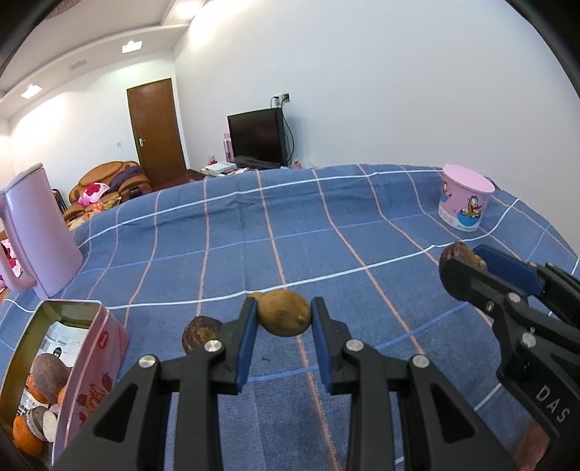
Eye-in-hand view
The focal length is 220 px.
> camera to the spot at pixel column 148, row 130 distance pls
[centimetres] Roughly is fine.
304 cm
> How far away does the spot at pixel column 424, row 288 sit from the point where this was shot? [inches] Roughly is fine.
8 in
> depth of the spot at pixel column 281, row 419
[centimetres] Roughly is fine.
11 cm
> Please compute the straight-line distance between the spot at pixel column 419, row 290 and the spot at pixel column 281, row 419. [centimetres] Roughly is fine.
17 cm
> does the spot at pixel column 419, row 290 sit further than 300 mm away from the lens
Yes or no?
no
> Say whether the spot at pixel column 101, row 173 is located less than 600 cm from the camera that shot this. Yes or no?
yes
